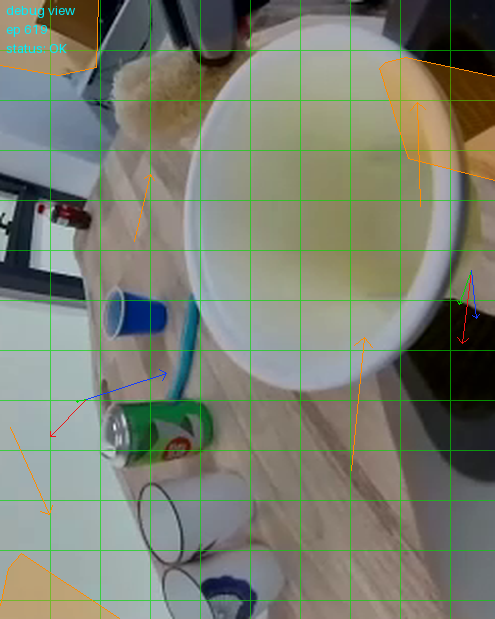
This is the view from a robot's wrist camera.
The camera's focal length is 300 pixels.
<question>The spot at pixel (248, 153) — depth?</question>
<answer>72 millimetres</answer>
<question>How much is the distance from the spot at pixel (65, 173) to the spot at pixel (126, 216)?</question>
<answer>1498 millimetres</answer>
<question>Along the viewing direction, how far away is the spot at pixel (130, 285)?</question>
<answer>556 millimetres</answer>
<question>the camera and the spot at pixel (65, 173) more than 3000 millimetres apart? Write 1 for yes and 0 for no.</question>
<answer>0</answer>
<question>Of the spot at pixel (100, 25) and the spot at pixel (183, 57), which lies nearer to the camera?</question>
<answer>the spot at pixel (183, 57)</answer>
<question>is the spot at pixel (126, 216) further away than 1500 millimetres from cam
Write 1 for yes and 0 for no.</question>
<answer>0</answer>
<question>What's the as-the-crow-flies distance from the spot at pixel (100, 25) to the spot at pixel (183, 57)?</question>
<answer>2323 millimetres</answer>
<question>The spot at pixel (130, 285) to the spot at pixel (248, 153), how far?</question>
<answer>532 millimetres</answer>
